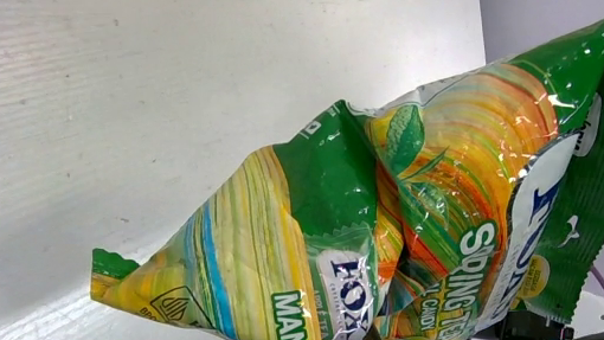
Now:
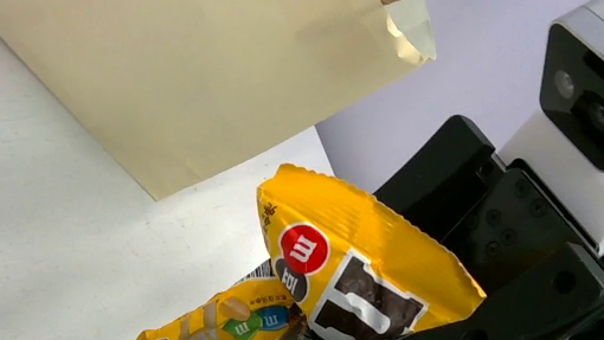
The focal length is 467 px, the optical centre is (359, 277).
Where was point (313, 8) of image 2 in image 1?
out of view
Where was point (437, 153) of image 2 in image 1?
moved
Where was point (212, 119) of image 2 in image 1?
out of view
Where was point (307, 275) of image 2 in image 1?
moved
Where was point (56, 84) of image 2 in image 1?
out of view
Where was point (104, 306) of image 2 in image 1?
[240, 84]
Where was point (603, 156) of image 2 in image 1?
moved
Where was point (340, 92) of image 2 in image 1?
out of view
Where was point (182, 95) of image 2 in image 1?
out of view
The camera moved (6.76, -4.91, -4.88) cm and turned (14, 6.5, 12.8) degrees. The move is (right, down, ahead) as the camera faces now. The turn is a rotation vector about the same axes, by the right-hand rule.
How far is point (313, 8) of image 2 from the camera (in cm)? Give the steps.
In image 1: out of view, so can't triangulate
Depth ≈ 27.2 cm
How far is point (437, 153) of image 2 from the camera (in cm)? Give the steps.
In image 1: it moved, so can't triangulate
Depth ≈ 18.1 cm
